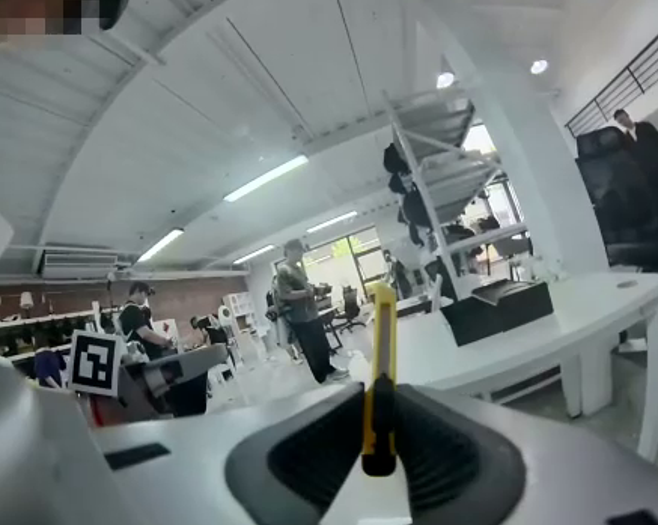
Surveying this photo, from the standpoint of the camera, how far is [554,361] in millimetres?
270

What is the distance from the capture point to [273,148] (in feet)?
8.998

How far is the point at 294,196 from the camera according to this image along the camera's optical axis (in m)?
4.083

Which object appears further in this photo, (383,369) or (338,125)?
(338,125)

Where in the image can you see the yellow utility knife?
(378, 367)

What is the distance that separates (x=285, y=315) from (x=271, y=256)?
2.796 metres

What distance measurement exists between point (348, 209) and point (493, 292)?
13.736 ft

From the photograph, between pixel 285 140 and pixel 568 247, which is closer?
pixel 568 247

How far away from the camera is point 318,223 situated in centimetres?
465.1

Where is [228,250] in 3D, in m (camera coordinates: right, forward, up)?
(-2.189, 4.934, 0.265)

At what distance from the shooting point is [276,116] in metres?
2.257

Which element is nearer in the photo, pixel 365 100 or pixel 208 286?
pixel 365 100

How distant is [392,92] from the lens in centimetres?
219.8

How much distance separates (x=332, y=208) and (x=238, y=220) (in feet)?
5.803

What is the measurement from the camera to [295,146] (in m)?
2.833

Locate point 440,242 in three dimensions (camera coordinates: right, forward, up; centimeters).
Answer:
(53.5, 100.8, 10.1)

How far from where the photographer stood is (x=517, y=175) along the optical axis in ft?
2.564

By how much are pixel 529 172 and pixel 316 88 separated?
6.970 ft
